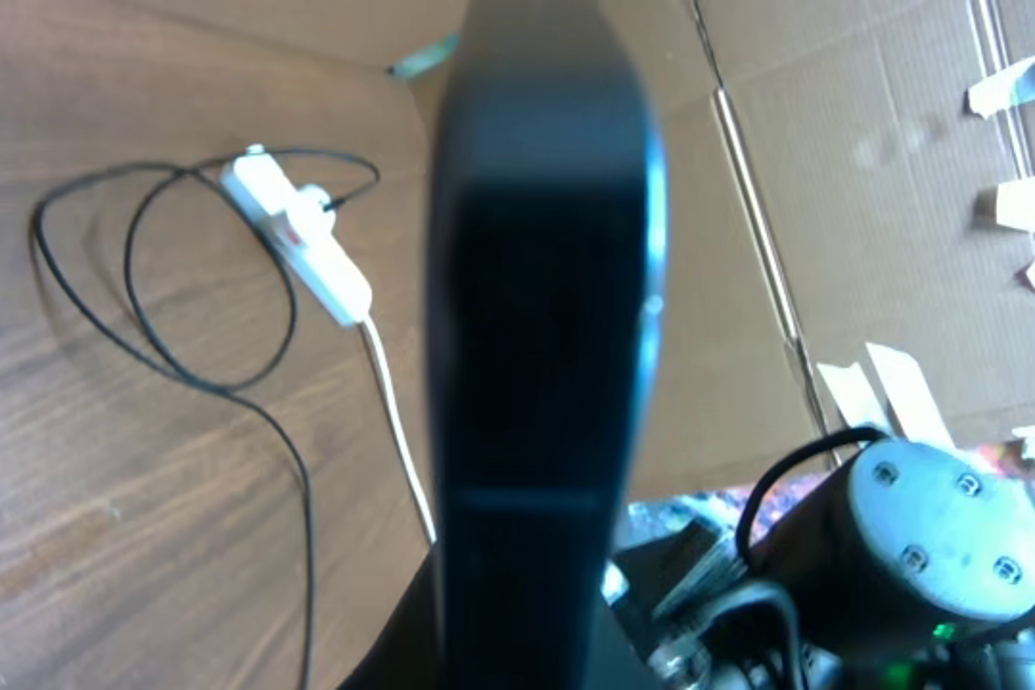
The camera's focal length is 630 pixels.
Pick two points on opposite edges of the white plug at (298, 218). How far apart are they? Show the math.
True span ≈ 20.1 cm
Edge pixels: (244, 155), (371, 302)
Span in pixels = √((371 − 244)² + (302 − 155)²) = 194 px
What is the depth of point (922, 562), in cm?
17.7
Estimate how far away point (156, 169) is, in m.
0.528
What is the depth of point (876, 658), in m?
0.211
